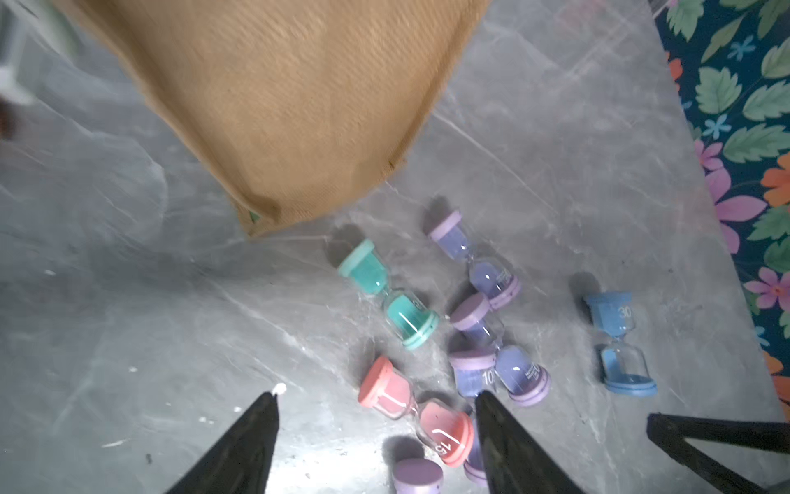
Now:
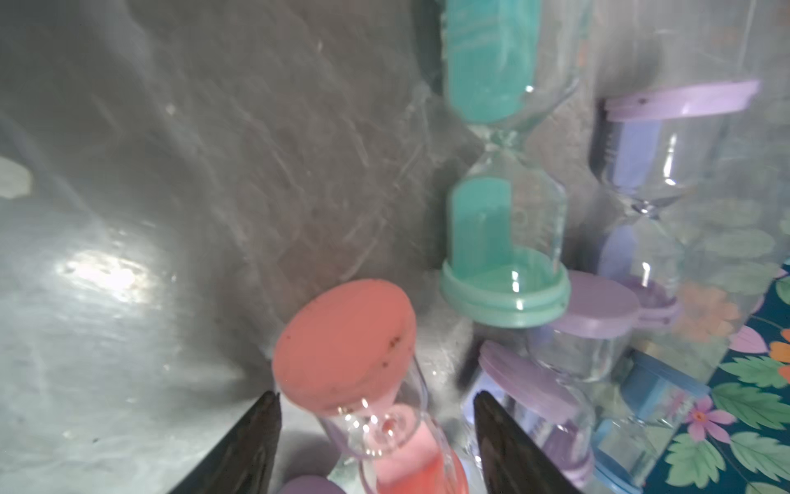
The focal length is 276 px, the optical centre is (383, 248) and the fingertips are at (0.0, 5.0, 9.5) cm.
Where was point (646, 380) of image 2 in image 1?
[596, 311]
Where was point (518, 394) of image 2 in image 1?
[458, 366]
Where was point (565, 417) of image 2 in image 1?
[491, 364]
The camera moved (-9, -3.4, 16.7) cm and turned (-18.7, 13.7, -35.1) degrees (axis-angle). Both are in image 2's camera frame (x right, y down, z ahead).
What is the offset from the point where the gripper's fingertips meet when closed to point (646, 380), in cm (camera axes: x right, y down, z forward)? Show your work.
Same point in image 1: (596, 311)
Lens distortion: small
Corrected for the turn = (596, 311) rotated by (18.7, -13.7, 35.1) degrees = (463, 296)
Parallax in x = 463 - 646 = -183 px
Pixels from centre = 463 - 383 = 80 px
Depth = (focal length * move right - pixels from centre * move ahead) / parallax = (276 * (-9) - 80 * 16.7) / (-183) = (-2484 - 1336) / (-183) = -3820 / (-183) = 20.9 cm
Right of the camera: about 20.0 cm
Down from the camera: about 9.4 cm
From the fingertips = (right, down, depth) - fingertips = (20.0, 9.4, 20.9) - (0.0, 5.0, 9.5) = (20.0, 4.4, 11.4) cm
Between the fingers? no
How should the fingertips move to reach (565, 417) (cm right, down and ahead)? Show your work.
Same point in image 1: (491, 364)
Lens distortion: small
Corrected for the turn = (491, 364) rotated by (18.7, -13.7, 35.1) degrees = (368, 287)
Parallax in x = 368 - 565 = -197 px
Pixels from centre = 368 - 383 = -15 px
Depth = (focal length * move right - pixels from centre * move ahead) / parallax = (276 * (-9) - (-15) * 16.7) / (-197) = (-2484 - (-250.5)) / (-197) = -2233.5 / (-197) = 11.3 cm
Right of the camera: about 7.5 cm
Down from the camera: about 6.5 cm
From the fingertips = (right, down, depth) - fingertips = (7.5, 6.5, 11.3) - (0.0, 5.0, 9.5) = (7.5, 1.5, 1.8) cm
Between the fingers? no
